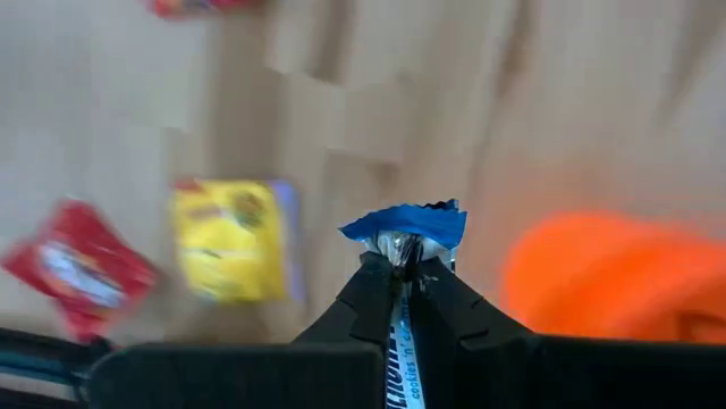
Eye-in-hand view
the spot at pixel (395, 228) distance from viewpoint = 0.09 meters
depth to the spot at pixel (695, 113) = 0.22 meters
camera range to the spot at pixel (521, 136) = 0.23 meters
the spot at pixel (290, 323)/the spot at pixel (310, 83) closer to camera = the spot at pixel (310, 83)
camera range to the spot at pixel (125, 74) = 0.22 meters
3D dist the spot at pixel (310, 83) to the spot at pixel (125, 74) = 0.11 meters
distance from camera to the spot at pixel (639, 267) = 0.24 meters
